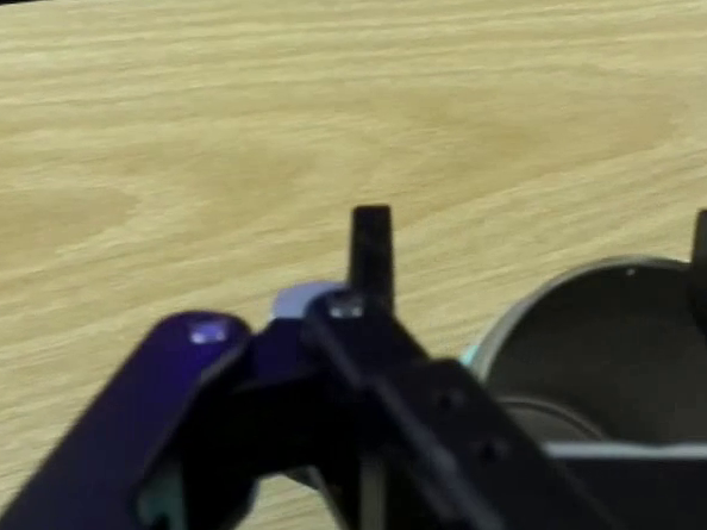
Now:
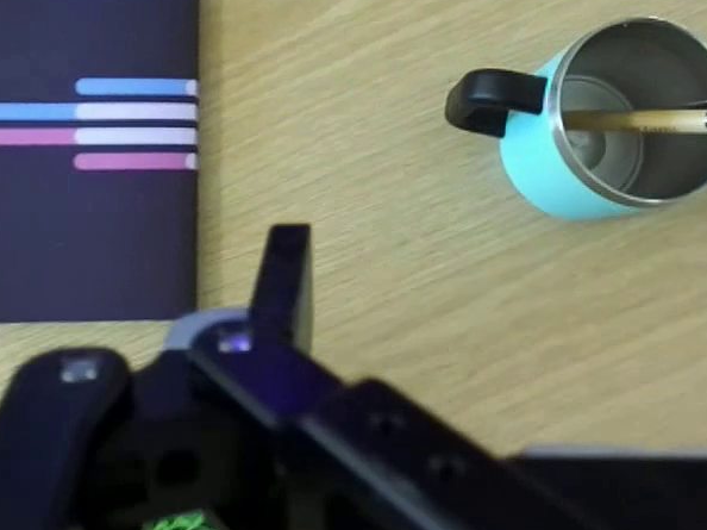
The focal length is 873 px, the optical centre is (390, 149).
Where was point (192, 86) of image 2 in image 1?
out of view
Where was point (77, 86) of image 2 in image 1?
out of view
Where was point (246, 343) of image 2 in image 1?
on the gripper
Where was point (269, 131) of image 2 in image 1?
out of view
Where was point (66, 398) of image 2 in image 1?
on the gripper
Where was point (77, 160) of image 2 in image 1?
out of view
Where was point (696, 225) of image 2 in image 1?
out of view
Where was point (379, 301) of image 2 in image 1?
out of view
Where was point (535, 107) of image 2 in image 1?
hidden
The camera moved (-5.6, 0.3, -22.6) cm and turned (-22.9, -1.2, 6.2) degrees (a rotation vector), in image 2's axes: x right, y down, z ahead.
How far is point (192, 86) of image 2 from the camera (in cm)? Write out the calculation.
Match in image 1: out of view, so can't triangulate
Estimated depth ≈ 47.7 cm
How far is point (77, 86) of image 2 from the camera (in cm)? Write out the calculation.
Match in image 1: out of view, so can't triangulate
Estimated depth ≈ 46.9 cm
